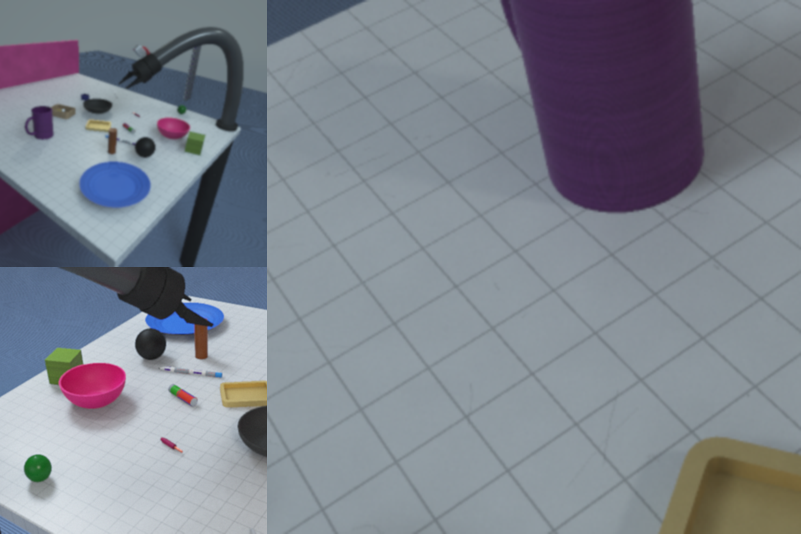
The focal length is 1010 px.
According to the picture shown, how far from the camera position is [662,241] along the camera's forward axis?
38.4 cm

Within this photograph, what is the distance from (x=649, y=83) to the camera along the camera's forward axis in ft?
1.165

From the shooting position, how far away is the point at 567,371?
351 millimetres

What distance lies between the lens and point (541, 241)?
39.6 cm

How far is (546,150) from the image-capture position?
39.9cm

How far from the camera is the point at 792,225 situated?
1.238 feet

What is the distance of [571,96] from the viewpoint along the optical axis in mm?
360

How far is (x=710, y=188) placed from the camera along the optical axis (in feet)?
1.308
